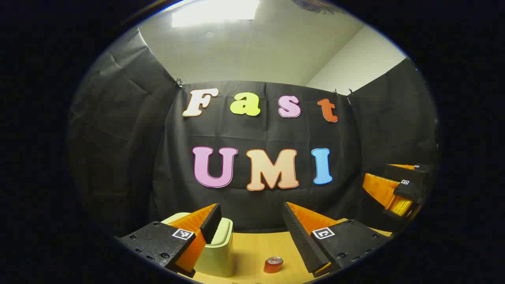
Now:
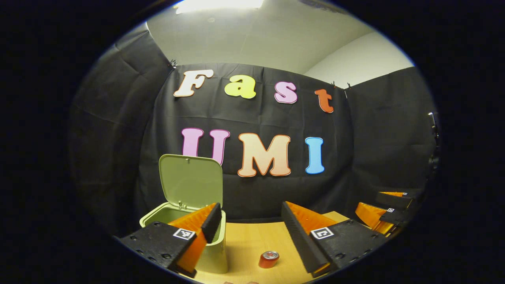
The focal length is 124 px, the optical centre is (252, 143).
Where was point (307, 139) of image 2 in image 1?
[313, 151]
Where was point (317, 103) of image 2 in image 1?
[321, 114]
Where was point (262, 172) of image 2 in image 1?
[271, 186]
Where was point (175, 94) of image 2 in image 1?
[184, 113]
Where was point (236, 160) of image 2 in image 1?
[244, 175]
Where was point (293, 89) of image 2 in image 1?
[296, 102]
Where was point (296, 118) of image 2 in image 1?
[301, 131]
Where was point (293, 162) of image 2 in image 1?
[300, 174]
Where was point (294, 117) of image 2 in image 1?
[299, 130]
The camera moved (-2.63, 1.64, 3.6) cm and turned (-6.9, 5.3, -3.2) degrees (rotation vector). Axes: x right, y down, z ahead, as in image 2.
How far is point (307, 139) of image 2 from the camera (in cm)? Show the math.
In image 1: (313, 151)
Lens distortion: too large to triangulate
Estimated depth ≈ 75.4 cm
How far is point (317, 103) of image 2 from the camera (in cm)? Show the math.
In image 1: (321, 114)
Lens distortion: too large to triangulate
Estimated depth ≈ 82.4 cm
